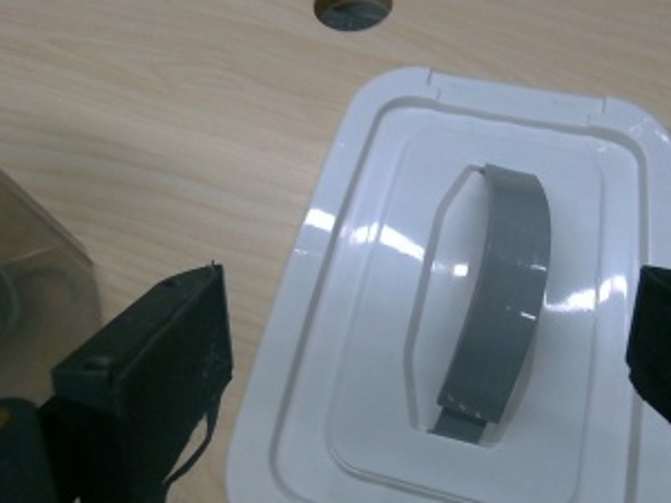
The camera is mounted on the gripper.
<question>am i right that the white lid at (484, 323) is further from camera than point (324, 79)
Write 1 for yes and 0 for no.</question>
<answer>0</answer>
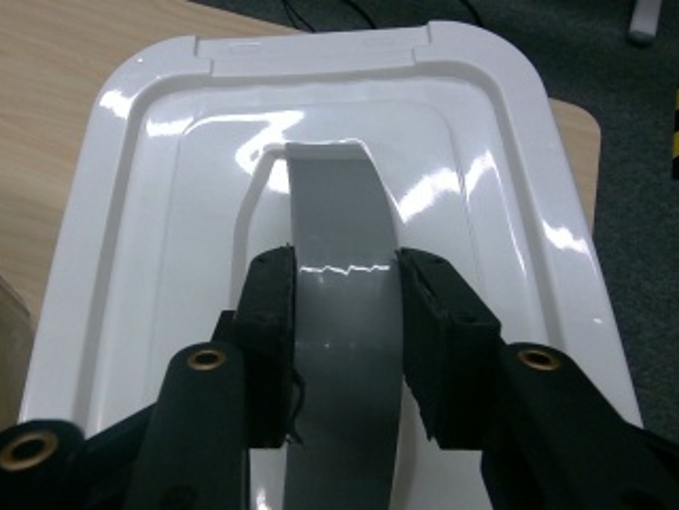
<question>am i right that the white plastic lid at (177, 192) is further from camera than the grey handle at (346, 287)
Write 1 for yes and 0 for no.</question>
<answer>1</answer>
